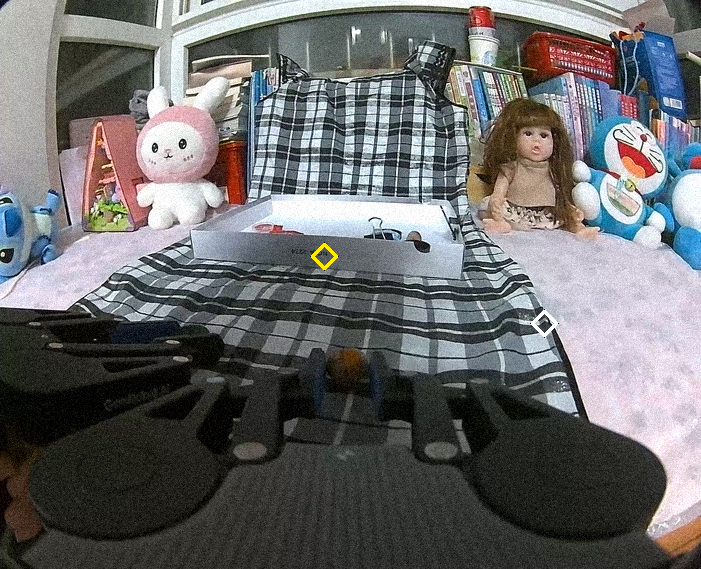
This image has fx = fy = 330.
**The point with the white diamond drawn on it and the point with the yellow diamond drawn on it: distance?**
209mm

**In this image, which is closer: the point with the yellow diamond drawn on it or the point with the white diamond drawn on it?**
the point with the white diamond drawn on it

